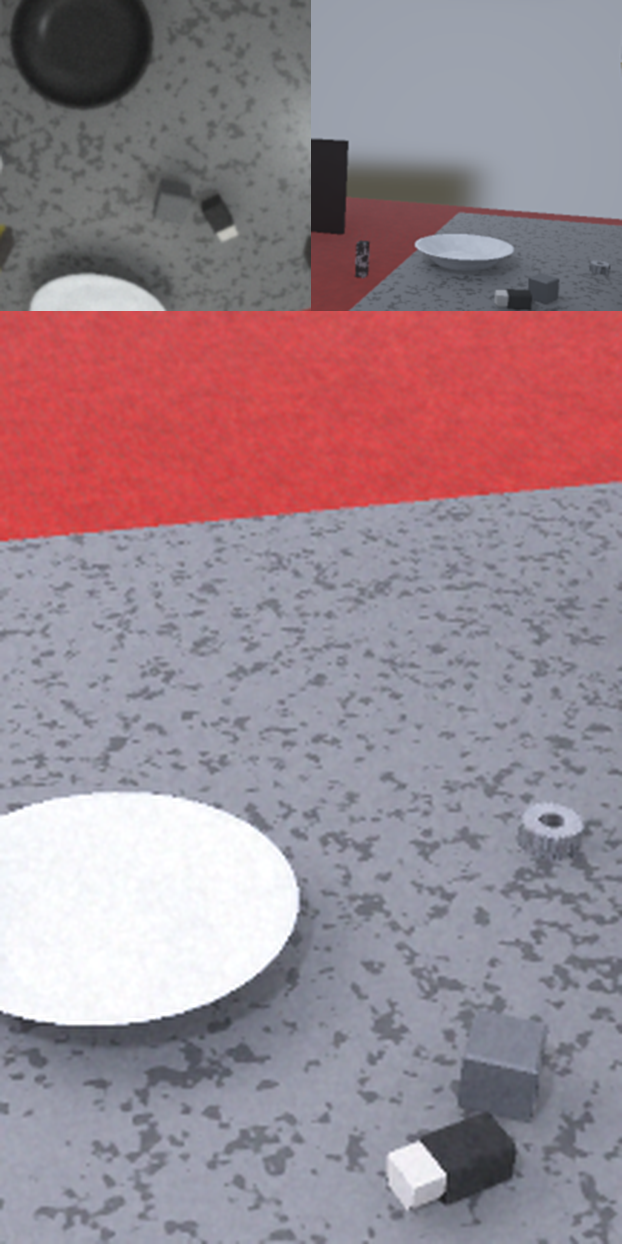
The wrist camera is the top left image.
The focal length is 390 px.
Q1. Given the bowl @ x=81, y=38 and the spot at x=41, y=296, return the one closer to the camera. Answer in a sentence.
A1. When the bowl @ x=81, y=38 and the spot at x=41, y=296 are compared by distance to the camera, the closer is the bowl @ x=81, y=38.

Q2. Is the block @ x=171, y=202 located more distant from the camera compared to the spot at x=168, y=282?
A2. no

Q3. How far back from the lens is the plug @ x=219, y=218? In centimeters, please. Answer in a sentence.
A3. The plug @ x=219, y=218 is at a depth of 33 centimeters.

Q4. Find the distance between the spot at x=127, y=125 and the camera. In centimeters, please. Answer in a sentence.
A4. The range from the camera to the spot at x=127, y=125 is 31 centimeters.

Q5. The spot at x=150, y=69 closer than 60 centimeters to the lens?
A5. yes

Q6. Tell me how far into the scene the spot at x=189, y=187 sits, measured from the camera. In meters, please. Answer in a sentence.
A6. From the viewpoint of this photo, the spot at x=189, y=187 is 0.33 meters away.

